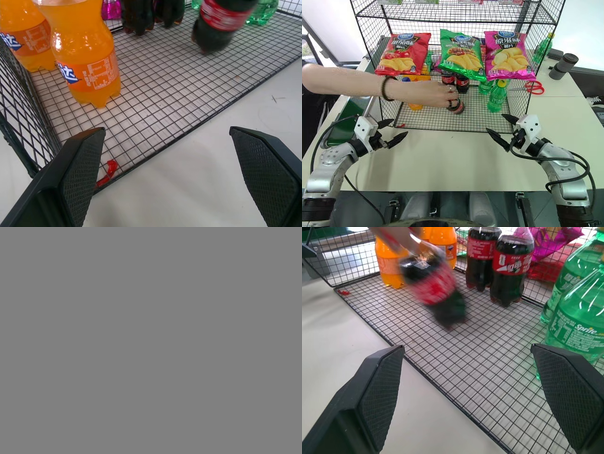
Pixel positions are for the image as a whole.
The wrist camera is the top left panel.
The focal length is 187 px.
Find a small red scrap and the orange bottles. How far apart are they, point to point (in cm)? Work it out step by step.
Small red scrap: pixel (108, 170), depth ≈ 17.8 cm
Orange bottles: pixel (88, 55), depth ≈ 17.7 cm
Offset in the image plane ≈ 11.2 cm
Depth offset = 17.8 − 17.7 = 0.1 cm
Distance = √(offset in the image plane² + depth offset²) = √(11.2² + 0.1²) = 11.2 cm
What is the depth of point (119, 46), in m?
0.327
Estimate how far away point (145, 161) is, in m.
0.185
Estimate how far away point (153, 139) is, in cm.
20.2
